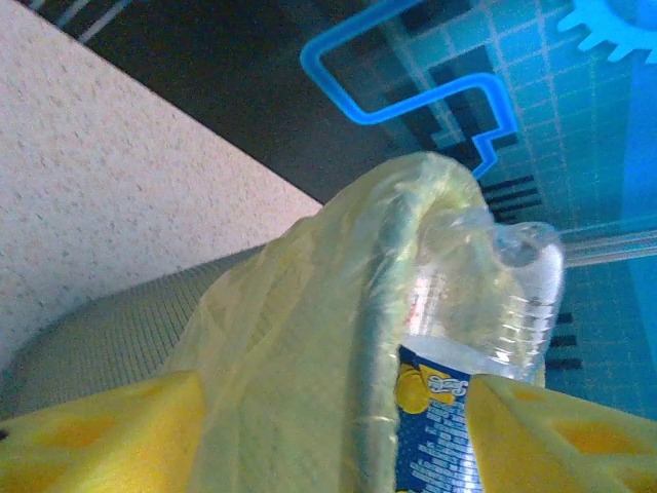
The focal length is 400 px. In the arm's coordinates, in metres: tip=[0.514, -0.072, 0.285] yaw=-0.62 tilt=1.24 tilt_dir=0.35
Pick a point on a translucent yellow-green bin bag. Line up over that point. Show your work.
Translucent yellow-green bin bag: at (291, 339)
Going straight down, the gripper lands at: (333, 392)
Gap right in the image ≈ 0.002 m
Gap up in the image ≈ 0.013 m
Image right, in the arm's axes = (cos(yaw), sin(yaw)) = (cos(-0.62), sin(-0.62)) = (0.814, -0.581)
Image up, in the arm's axes = (-sin(yaw), cos(yaw)) = (0.581, 0.814)
Move = gap right × image right + gap up × image up = 0.002 × (0.814, -0.581) + 0.013 × (0.581, 0.814) = (0.009, 0.009) m
Target = tip + move = (0.514, -0.072) + (0.009, 0.009) = (0.523, -0.063) m
Length of the move = √(0.009² + 0.009²) = 0.013 m
Lined up to begin with (within 0.02 m)? 0.013 < 0.02, so yes
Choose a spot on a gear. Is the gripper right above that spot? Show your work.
Gear: at (606, 26)
Going straight down, the gripper lands at: (333, 392)
Gap right in the image ≈ 0.227 m
Gap up in the image ≈ 0.298 m
Image right, in the arm's axes = (cos(yaw), sin(yaw)) = (cos(-0.62), sin(-0.62)) = (0.814, -0.581)
Image up, in the arm's axes = (-sin(yaw), cos(yaw)) = (0.581, 0.814)
Move = gap right × image right + gap up × image up = 0.227 × (0.814, -0.581) + 0.298 × (0.581, 0.814) = (0.358, 0.111) m
Target = tip + move = (0.514, -0.072) + (0.358, 0.111) = (0.872, 0.039) m
Length of the move = √(0.358² + 0.111²) = 0.375 m
Lined up (within 0.02 m)? 0.375 ≥ 0.02, so no
